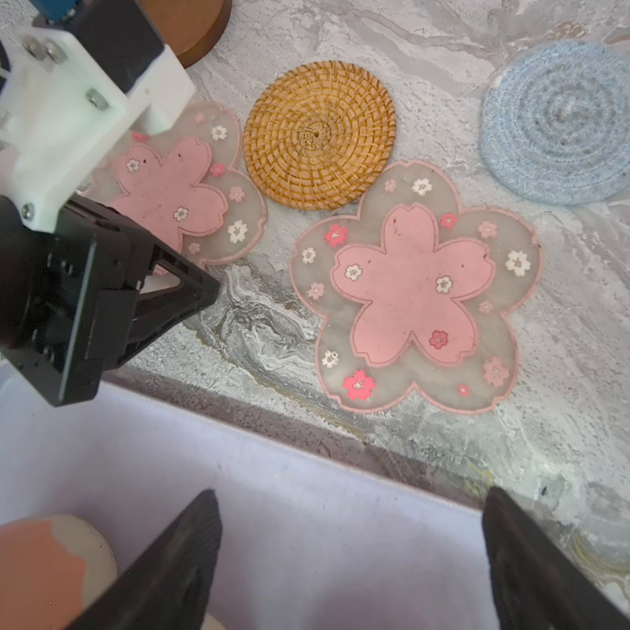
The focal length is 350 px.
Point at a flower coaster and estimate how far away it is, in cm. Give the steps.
Position in the image: (413, 274)
Edges: (294, 285), (533, 288)
Span in the image = sqrt((533 - 294)^2 + (288 - 285)^2) = 239 px
True span ≈ 14.7 cm
Distance = focal length * true span / span in the image = 350 * 14.7 / 239 = 21.5 cm
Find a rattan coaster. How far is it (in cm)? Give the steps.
Position in the image: (319, 129)
Edges: (244, 135), (394, 135)
Span in the image = 394 - 244 = 150 px
True span ≈ 10.6 cm
Distance = focal length * true span / span in the image = 350 * 10.6 / 150 = 24.7 cm
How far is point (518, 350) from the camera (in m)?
0.20
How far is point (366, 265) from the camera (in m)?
0.23
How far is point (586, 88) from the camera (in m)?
0.23
